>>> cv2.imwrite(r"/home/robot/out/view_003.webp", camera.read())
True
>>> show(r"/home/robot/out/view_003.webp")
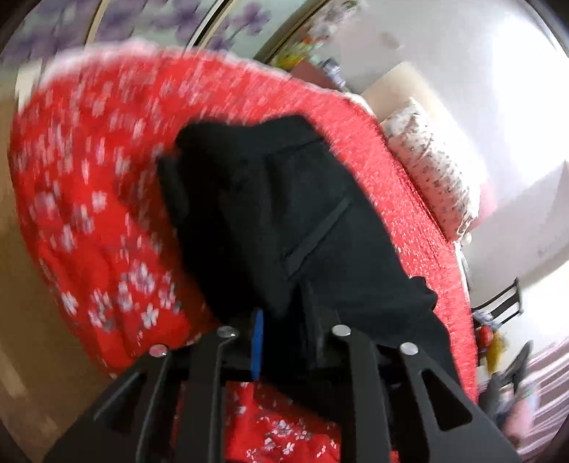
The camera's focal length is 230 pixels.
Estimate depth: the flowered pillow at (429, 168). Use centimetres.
96.2
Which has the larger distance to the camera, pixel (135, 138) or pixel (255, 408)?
pixel (135, 138)
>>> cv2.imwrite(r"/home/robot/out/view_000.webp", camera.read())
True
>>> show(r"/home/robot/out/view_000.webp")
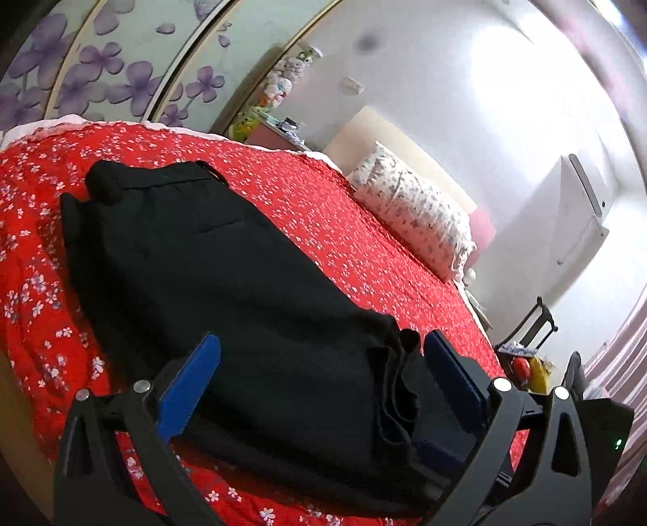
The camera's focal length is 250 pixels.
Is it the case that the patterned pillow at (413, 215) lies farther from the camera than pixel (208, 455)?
Yep
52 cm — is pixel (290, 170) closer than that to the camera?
Nope
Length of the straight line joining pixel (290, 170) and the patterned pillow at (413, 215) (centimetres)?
67.1
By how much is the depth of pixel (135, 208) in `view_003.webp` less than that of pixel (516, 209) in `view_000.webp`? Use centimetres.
157.8
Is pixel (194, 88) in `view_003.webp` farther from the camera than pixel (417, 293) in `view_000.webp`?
Nope
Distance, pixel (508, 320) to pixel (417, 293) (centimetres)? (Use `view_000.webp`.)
205.7
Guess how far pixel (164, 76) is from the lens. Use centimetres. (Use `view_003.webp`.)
14.7
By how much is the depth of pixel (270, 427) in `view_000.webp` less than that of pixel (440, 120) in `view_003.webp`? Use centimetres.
116.5
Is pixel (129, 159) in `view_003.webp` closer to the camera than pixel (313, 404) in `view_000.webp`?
Yep
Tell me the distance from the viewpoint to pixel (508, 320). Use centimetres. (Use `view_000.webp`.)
194.3
